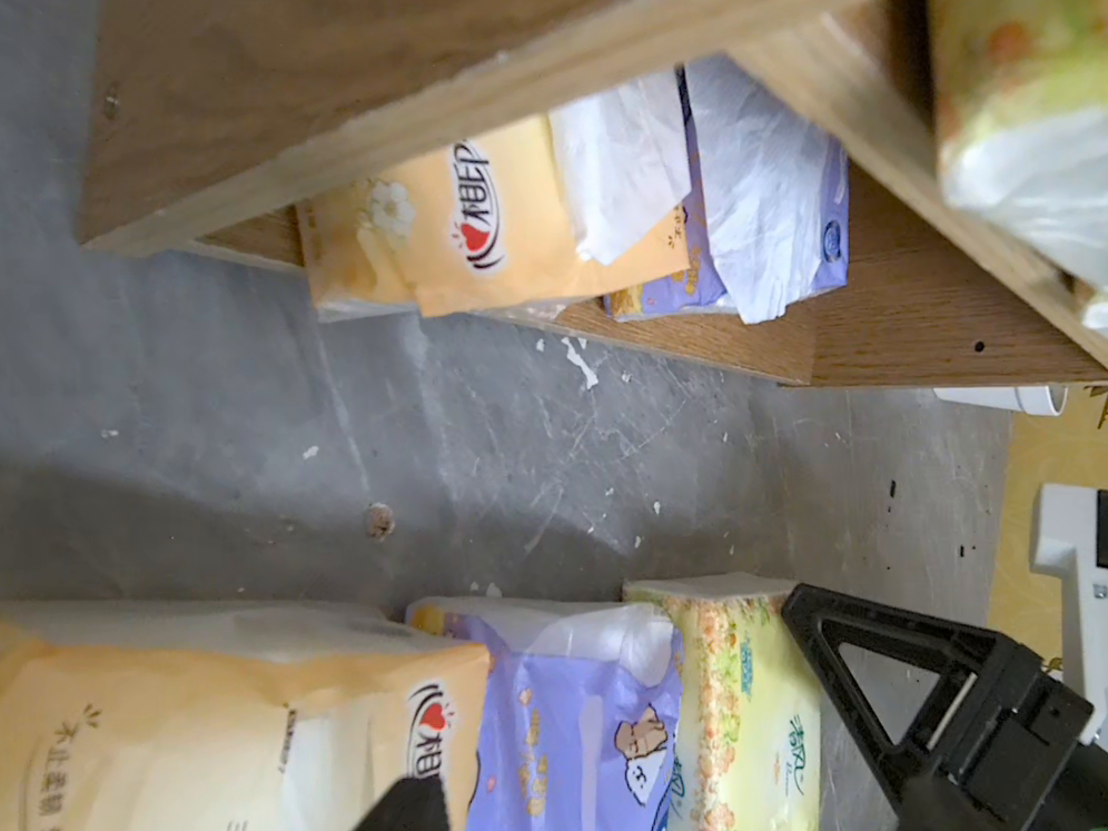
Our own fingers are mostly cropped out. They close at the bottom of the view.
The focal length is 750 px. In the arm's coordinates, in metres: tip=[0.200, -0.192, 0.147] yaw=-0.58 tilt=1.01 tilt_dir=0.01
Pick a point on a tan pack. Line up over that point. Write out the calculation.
Tan pack: at (441, 226)
Spot straight below the gripper: (296, 675)
Gap right in the picture ~ 0.021 m
Gap up in the picture ~ 0.087 m
Picture right, in the arm's axes = (cos(yaw), sin(yaw)) = (cos(-0.58), sin(-0.58)) = (0.836, -0.548)
Picture up, in the arm's axes = (-sin(yaw), cos(yaw)) = (0.548, 0.836)
Move = gap right * picture right + gap up * picture up = 0.021 * (0.836, -0.548) + 0.087 * (0.548, 0.836) = (0.065, 0.061) m
Target = tip + move = (0.200, -0.192) + (0.065, 0.061) = (0.265, -0.131) m
Length of the move = sqrt(0.065**2 + 0.061**2) = 0.089 m
Lined up before moving (within 0.02 m)? 0.089 >= 0.02, so no
